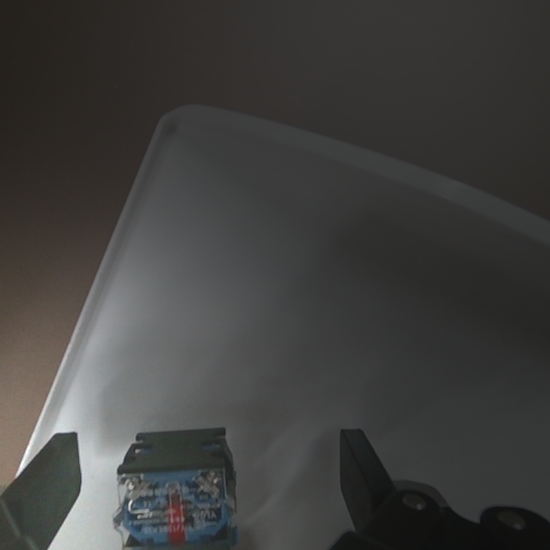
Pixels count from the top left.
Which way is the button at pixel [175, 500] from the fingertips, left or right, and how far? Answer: left by 0.5 in
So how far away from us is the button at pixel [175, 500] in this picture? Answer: approximately 6.7 in
